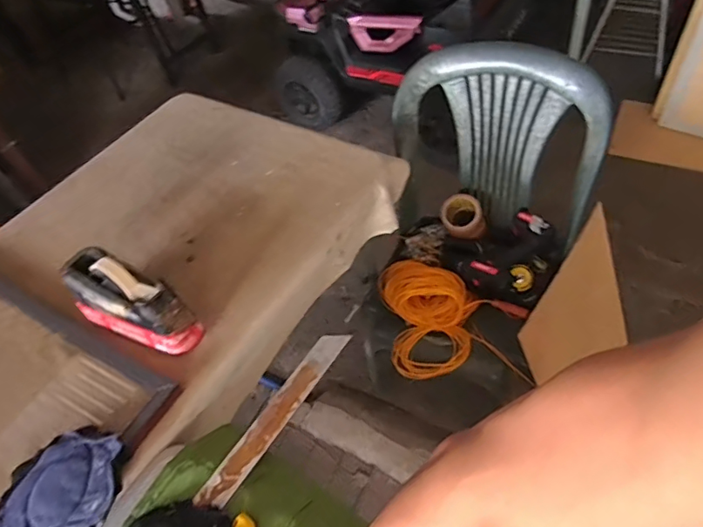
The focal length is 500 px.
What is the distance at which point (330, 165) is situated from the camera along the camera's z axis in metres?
0.990

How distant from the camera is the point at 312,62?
2.084 m

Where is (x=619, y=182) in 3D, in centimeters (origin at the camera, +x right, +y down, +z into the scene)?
(110.2, -33.4, 201.6)

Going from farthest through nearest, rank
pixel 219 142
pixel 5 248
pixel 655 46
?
1. pixel 655 46
2. pixel 219 142
3. pixel 5 248

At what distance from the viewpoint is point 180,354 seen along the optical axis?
30.40 inches

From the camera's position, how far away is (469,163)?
1.213 metres

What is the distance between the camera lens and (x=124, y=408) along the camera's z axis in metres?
0.726

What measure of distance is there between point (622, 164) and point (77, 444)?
204.9 centimetres

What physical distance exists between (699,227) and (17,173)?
2718 millimetres

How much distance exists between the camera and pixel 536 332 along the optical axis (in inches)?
46.95

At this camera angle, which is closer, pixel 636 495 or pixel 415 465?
pixel 636 495

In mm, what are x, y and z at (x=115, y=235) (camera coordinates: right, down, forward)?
(-441, -53, 966)

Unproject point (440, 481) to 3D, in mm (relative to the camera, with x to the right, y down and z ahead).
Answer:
(53, 129, 302)

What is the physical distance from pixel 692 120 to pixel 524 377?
1.587 metres

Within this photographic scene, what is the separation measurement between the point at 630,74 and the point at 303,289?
2.216 meters

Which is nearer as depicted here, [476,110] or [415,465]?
[476,110]

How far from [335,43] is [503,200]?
112.5cm

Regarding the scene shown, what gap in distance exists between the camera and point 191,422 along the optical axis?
749 millimetres

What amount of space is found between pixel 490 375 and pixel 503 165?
1.599 feet

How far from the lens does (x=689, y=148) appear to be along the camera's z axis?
74.61 inches

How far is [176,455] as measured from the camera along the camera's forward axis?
0.693 meters

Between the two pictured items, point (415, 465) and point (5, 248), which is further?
point (415, 465)

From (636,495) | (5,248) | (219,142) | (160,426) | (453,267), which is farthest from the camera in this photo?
(453,267)
